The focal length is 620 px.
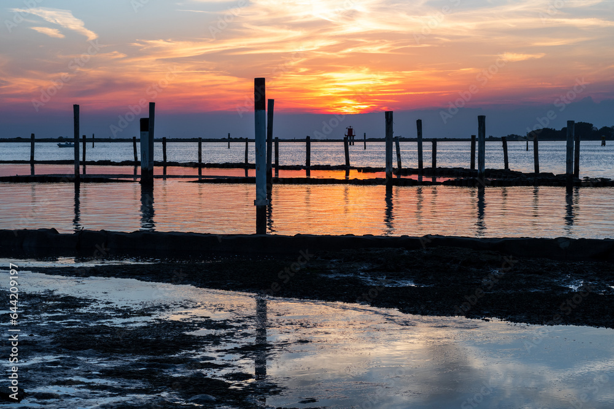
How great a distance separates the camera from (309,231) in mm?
13398

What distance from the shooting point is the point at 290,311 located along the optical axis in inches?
234

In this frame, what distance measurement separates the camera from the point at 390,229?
13984 mm

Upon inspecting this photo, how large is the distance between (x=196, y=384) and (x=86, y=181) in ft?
99.1

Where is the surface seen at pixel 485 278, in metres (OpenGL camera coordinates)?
(2.17, -0.90, -7.50)

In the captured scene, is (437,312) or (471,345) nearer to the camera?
(471,345)

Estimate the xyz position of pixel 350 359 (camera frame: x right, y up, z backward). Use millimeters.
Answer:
(312, -1121, -4457)

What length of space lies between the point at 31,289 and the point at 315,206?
511 inches

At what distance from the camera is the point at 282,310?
5.96 meters

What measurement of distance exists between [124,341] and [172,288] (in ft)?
7.13

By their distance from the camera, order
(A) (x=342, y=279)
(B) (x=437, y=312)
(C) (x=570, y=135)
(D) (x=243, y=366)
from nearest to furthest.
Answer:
(D) (x=243, y=366)
(B) (x=437, y=312)
(A) (x=342, y=279)
(C) (x=570, y=135)

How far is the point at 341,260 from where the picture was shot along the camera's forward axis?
879 centimetres

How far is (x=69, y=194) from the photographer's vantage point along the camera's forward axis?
23.6 meters

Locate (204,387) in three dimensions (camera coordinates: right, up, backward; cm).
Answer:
(-64, -114, -383)

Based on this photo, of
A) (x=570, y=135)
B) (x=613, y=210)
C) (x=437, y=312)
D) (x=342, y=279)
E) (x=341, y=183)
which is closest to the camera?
(x=437, y=312)

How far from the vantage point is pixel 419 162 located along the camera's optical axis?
1706 inches

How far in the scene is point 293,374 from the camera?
411 centimetres

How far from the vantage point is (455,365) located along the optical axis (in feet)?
14.3

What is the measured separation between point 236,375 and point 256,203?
22.3 feet

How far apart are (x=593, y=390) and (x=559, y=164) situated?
7225cm

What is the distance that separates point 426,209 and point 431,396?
15.5m

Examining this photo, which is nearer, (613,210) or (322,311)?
(322,311)

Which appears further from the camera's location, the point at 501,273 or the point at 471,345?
the point at 501,273
